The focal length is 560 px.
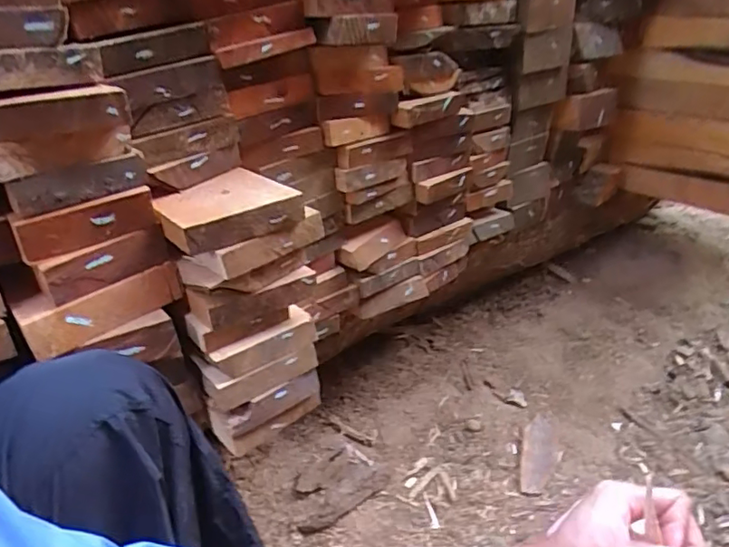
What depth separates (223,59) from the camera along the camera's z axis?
581mm

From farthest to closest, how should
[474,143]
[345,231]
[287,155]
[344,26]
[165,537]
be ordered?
[474,143]
[345,231]
[287,155]
[344,26]
[165,537]

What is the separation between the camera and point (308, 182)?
28.68 inches

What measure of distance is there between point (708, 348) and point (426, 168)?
2.561 feet

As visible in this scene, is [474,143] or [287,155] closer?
[287,155]

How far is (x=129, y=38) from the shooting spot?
0.518m

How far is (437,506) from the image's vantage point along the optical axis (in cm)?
81.9

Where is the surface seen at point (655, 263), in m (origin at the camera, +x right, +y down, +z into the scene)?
(0.716, -0.023, 1.382)

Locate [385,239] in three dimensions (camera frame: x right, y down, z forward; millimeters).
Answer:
(31, -51, 840)

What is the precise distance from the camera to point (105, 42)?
507mm

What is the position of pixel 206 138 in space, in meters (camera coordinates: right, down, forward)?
(-0.172, -0.147, 0.600)

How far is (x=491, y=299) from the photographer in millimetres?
1258

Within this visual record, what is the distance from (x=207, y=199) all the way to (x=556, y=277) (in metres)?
0.962

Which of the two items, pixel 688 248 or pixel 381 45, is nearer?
pixel 381 45

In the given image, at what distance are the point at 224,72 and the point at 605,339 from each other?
96.3 centimetres

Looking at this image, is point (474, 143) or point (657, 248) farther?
point (657, 248)

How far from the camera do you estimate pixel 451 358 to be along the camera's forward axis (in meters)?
1.090

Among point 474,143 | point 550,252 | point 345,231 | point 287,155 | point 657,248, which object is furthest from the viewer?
point 657,248

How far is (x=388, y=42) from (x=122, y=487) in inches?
25.20

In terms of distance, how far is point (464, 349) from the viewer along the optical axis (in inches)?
44.10

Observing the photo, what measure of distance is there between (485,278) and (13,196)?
90.5 centimetres

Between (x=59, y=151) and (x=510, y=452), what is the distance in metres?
0.770

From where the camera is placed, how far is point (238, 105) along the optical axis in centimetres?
61.8
